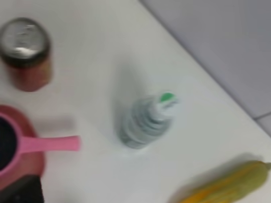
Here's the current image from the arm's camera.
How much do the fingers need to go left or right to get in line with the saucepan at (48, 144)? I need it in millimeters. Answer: left by 129 mm
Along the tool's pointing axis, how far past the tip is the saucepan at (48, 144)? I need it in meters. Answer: 0.23 m
